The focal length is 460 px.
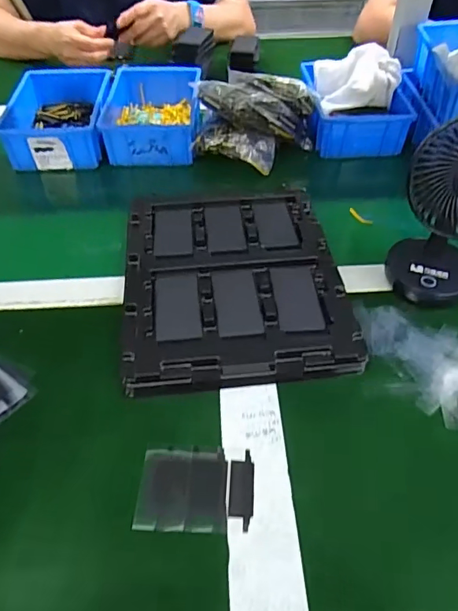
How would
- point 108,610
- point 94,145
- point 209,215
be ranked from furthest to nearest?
point 94,145, point 209,215, point 108,610

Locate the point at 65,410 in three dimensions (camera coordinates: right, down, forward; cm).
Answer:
(-14.4, 9.2, 40.4)

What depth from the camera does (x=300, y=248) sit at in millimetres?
517

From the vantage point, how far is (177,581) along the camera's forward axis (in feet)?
1.023

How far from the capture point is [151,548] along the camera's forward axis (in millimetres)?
325

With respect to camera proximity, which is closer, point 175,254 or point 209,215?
point 175,254

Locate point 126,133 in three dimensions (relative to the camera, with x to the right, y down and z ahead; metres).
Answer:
(-0.144, -0.241, 0.660)

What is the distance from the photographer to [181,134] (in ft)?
2.181

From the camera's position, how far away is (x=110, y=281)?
1.715 feet

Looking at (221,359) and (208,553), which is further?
(221,359)

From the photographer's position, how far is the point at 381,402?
0.406 m

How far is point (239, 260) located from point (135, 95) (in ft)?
1.475

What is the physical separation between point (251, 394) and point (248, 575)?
0.483ft

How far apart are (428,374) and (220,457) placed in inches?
8.29

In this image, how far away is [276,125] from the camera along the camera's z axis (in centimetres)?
66.8

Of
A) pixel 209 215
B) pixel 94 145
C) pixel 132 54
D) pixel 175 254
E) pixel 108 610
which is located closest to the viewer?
pixel 108 610

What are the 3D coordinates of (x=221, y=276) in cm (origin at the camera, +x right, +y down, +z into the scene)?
(-0.8, -3.1, 48.8)

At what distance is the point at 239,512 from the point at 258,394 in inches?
4.16

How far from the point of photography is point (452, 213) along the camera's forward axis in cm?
41.5

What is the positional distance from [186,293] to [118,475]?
0.187 m

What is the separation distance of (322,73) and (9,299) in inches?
22.98

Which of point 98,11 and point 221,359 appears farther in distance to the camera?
point 98,11

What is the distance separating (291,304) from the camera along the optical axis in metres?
0.456
